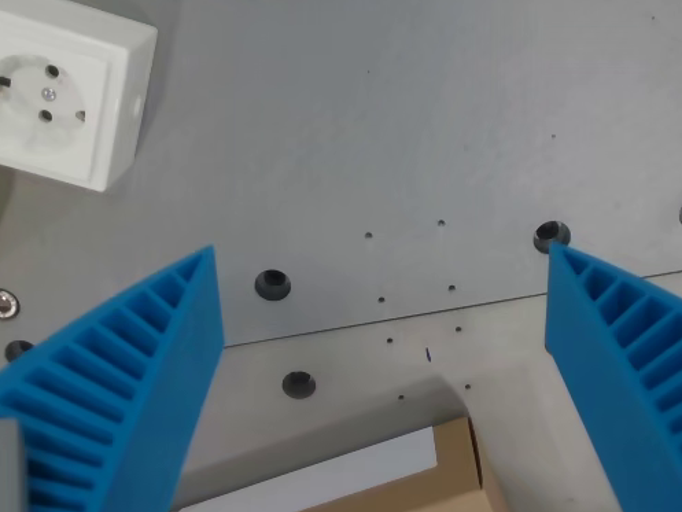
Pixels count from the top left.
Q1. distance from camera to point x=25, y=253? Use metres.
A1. 0.413 m

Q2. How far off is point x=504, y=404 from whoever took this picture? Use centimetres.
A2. 44.5 cm

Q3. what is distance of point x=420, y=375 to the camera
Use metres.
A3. 0.438 m

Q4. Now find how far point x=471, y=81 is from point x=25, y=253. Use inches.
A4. 9.0 in

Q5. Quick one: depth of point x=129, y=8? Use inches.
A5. 14.3 in

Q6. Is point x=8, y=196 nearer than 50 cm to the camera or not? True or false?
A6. True

